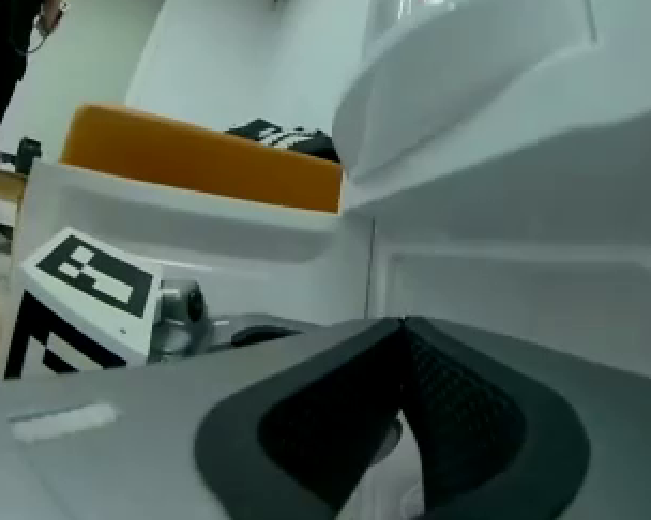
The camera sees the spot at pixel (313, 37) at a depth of 1.59 m.
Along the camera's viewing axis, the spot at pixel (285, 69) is 2.00 m out.
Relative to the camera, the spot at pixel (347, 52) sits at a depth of 1.17 m.
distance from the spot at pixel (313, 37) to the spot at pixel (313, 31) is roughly 0.08 m
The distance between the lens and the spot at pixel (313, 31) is 1.63 m.
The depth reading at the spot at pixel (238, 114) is 2.65 m.
